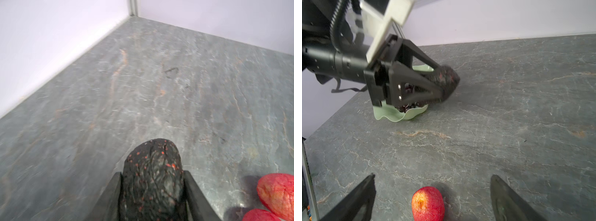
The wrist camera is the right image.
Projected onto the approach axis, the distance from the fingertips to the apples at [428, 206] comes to 5 centimetres.
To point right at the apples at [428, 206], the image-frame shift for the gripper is down.
